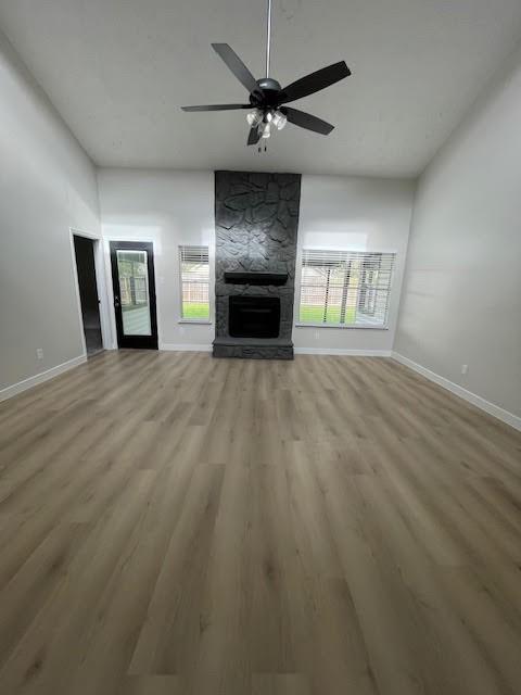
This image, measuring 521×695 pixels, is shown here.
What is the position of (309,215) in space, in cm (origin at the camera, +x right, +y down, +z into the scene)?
(94, -250, 495)

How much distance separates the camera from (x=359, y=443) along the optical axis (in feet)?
7.97

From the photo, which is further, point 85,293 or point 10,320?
point 85,293

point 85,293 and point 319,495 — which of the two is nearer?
point 319,495

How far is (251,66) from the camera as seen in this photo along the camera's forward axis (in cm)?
306

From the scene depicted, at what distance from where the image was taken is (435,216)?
167 inches

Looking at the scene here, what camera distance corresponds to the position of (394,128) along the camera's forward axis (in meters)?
3.87

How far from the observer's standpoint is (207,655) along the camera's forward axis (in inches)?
39.8

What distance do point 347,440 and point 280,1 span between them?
14.1ft

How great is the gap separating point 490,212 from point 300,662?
456 cm

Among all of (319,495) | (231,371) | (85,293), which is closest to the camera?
(319,495)

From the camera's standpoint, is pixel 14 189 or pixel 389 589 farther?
pixel 14 189

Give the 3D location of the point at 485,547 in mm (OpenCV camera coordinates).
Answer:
(1279, 1137, 1484)

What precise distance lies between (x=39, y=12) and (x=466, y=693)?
5.86 m

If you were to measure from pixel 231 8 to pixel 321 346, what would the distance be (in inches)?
184

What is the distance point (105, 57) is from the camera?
3.08 m

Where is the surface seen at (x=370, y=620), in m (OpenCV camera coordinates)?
(0.48, 1.19, 1.14)

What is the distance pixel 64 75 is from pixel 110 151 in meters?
1.09

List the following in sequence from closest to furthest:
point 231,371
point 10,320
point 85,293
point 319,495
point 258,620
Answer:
point 258,620
point 319,495
point 10,320
point 231,371
point 85,293

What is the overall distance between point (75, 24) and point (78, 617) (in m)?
5.05

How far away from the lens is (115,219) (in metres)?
4.87

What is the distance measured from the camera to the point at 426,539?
152cm

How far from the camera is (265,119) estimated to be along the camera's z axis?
2131mm
